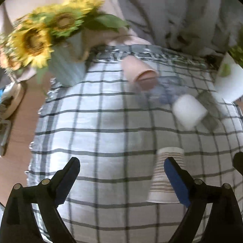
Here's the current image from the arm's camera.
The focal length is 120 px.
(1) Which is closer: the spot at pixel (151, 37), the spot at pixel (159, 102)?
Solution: spot at pixel (159, 102)
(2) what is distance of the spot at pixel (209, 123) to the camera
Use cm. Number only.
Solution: 24.6
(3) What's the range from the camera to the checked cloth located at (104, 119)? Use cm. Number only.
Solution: 26.3
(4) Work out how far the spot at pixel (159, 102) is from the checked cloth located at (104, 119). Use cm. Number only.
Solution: 12.8
